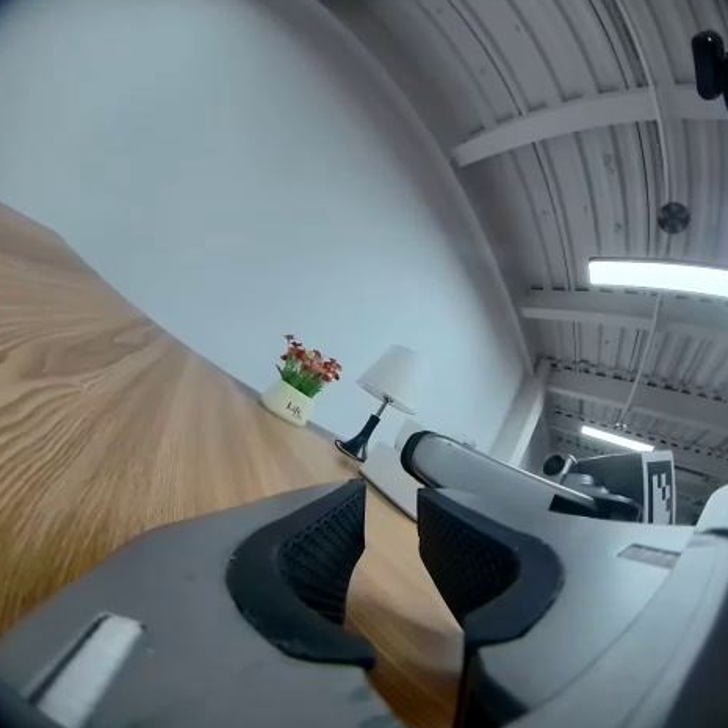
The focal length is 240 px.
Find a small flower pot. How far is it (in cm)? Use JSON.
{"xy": [281, 400], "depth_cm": 52.8}
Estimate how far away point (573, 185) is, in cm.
128.1
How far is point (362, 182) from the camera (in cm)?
115.0
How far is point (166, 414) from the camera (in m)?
0.19
